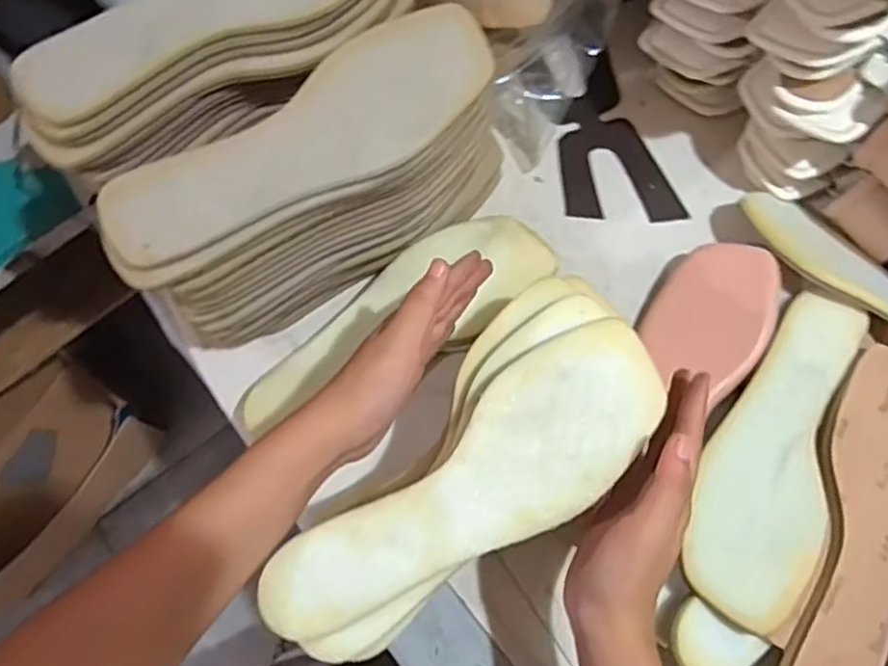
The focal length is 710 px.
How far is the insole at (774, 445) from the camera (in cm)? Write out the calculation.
Opposite edges: (808, 290), (737, 627)
Actual size ≈ 22.6 cm
Size in the image = sqrt((808 - 737)^2 + (627 - 290)^2) = 344 px
Distance = focal length * actual size / size in the image = 710 * 22.6 / 344 = 46.6 cm
